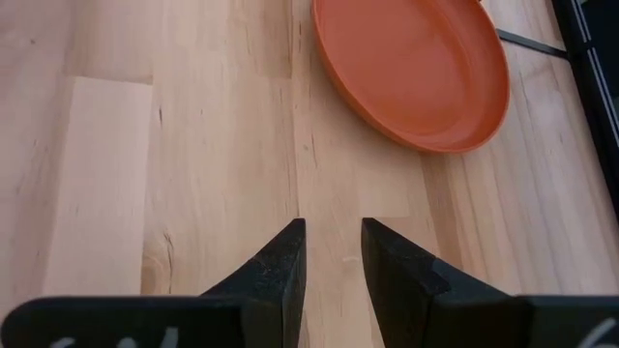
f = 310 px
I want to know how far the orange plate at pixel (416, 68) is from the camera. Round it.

28 centimeters from the camera.

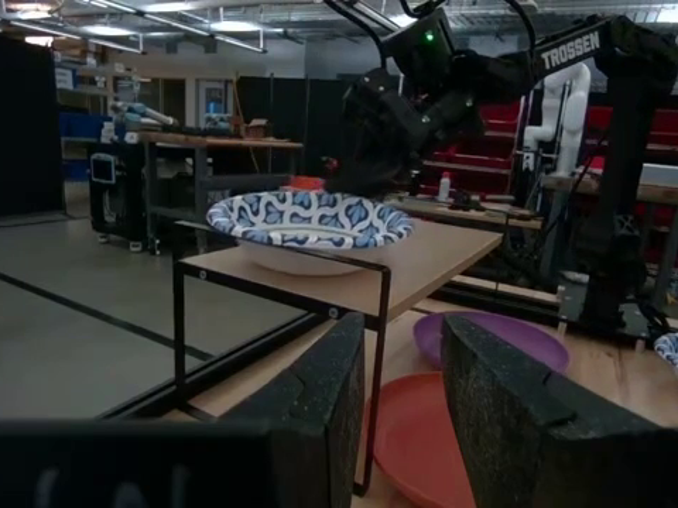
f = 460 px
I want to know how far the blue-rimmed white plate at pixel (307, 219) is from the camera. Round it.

49 centimeters from the camera.

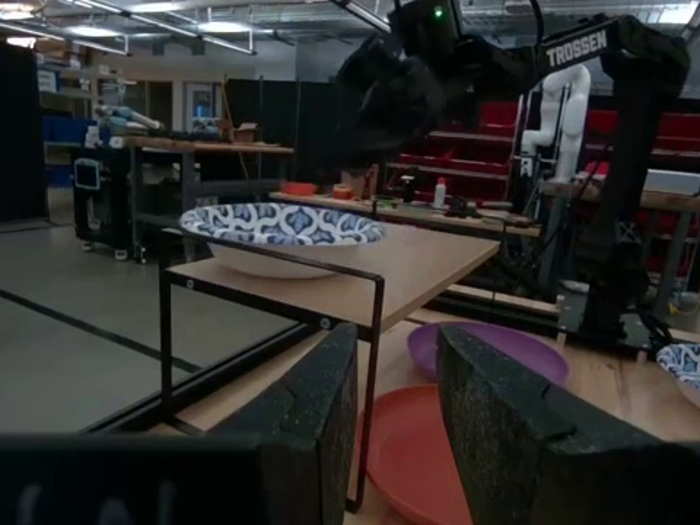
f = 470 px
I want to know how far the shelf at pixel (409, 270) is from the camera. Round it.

45 centimeters from the camera.

